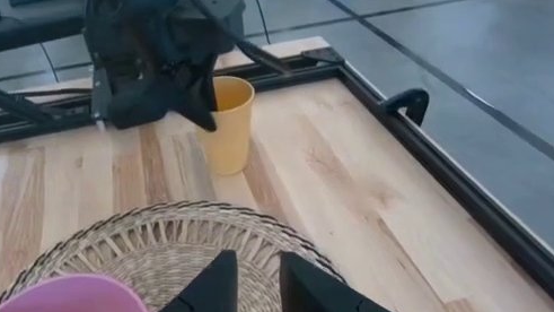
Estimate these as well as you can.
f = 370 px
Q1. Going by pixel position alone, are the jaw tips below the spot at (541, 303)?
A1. No.

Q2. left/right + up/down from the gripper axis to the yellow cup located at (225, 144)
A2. Left 0.3 in, down 1.3 in.

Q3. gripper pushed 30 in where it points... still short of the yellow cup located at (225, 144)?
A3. No.

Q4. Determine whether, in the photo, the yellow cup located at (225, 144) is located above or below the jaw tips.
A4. Above.

